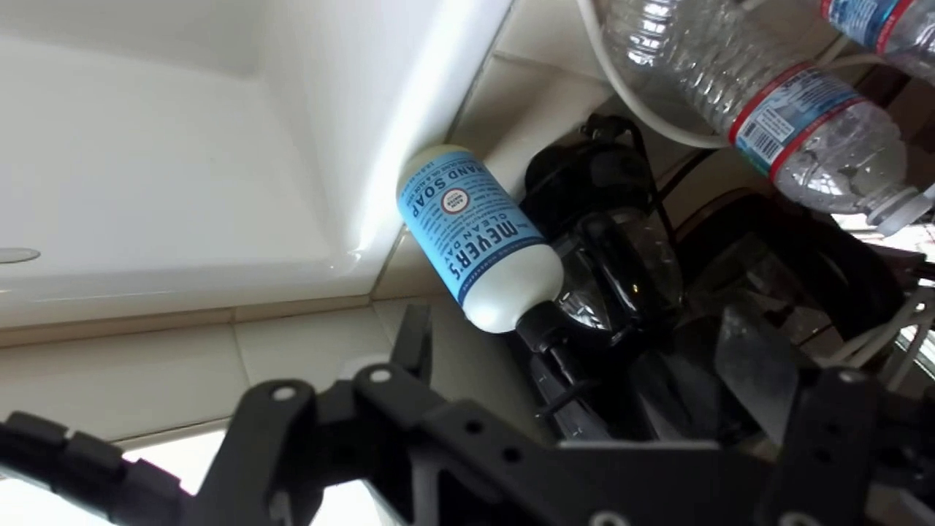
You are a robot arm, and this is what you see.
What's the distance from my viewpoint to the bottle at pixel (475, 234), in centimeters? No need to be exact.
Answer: 31 cm
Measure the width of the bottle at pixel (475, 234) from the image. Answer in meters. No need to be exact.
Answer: 0.06 m
